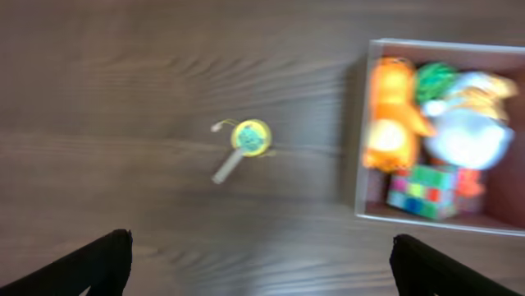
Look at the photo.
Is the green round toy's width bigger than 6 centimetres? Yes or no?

no

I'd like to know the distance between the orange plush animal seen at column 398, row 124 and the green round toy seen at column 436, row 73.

approx. 9.2 centimetres

